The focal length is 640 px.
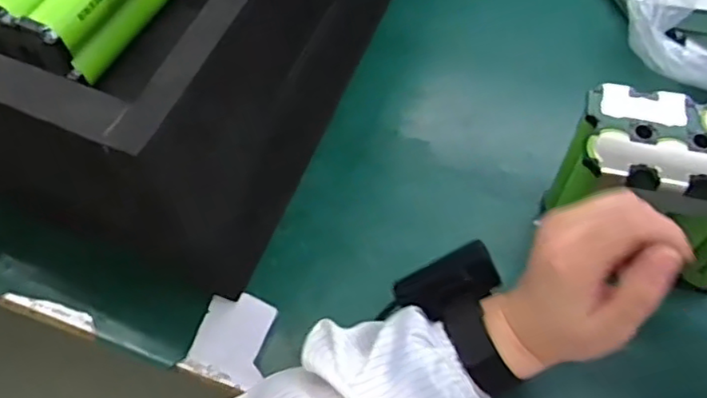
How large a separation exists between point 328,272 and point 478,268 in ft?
0.427

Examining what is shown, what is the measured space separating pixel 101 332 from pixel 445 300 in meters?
0.272

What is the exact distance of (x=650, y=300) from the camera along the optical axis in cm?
32.5

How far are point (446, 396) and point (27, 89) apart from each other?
0.929ft

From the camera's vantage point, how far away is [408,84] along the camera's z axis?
82.0 centimetres

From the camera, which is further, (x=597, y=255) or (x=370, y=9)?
(x=370, y=9)

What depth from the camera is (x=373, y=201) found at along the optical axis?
21.78 inches

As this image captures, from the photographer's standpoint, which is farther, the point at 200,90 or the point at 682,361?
the point at 682,361

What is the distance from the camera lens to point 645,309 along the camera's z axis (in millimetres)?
329

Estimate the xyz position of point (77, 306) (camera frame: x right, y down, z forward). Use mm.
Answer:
(-220, 85, 507)

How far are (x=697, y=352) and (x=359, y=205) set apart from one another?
0.945 ft

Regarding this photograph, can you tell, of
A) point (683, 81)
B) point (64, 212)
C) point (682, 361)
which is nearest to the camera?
point (64, 212)

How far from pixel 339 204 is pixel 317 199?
0.066 feet

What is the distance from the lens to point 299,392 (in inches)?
15.96

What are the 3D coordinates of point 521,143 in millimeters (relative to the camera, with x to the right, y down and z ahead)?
(208, -69, 788)

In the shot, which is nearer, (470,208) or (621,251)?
(621,251)

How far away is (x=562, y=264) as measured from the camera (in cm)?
33.8

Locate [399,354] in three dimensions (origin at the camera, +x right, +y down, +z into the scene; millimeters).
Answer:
(28, 95, 391)

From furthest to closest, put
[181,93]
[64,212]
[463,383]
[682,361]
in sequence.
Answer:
[682,361], [64,212], [463,383], [181,93]

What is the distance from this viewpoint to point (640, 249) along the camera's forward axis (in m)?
0.318

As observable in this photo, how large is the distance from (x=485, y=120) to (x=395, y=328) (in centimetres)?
45.8

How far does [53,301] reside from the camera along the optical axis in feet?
1.674

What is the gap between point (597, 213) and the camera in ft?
1.107
